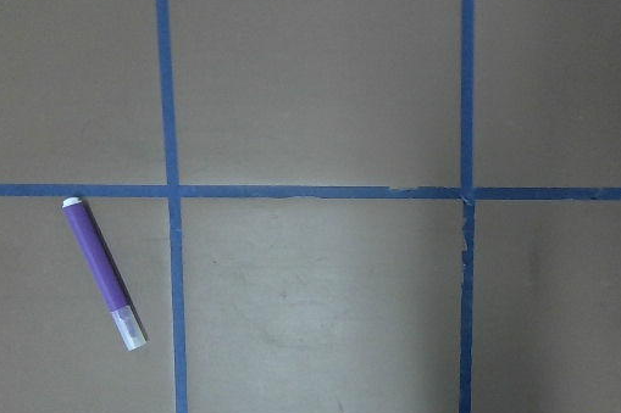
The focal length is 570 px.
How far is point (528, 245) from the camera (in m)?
0.46
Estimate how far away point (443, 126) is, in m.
0.45
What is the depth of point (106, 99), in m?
0.46
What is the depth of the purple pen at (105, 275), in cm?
47.0
